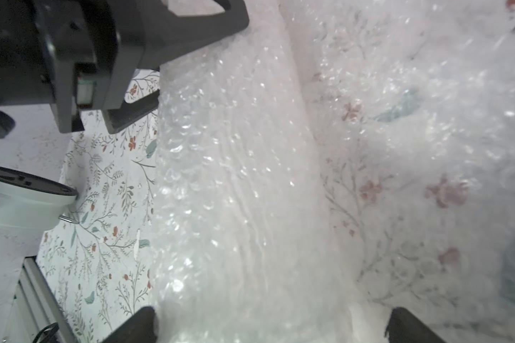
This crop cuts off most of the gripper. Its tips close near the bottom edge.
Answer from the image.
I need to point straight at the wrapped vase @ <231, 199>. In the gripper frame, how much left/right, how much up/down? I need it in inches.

left 0.8 inches / up 1.4 inches

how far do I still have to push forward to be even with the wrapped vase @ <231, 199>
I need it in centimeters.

about 3.1 centimeters

